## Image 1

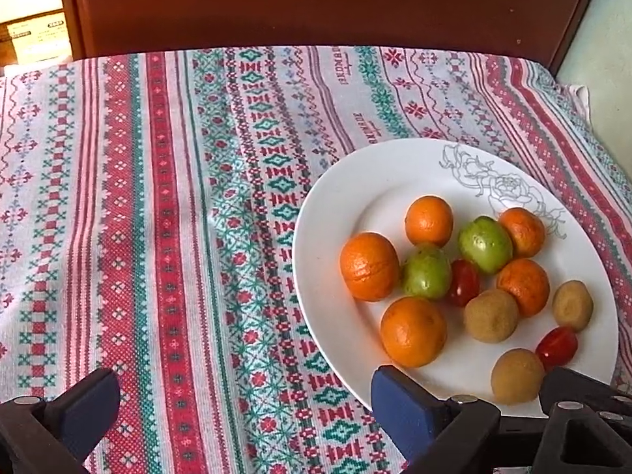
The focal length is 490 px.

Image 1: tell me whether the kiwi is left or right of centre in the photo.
right
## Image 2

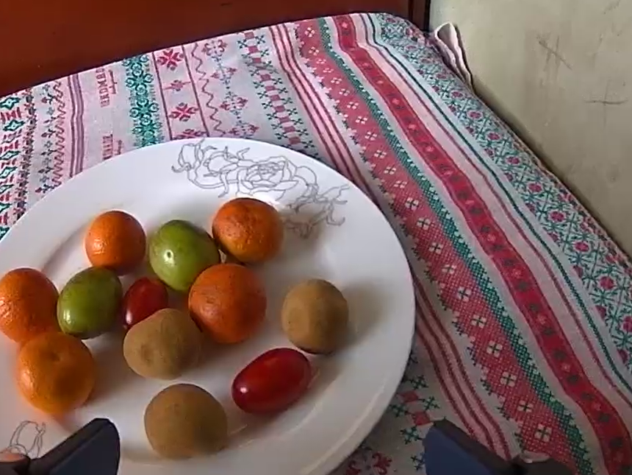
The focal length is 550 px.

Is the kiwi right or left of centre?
left
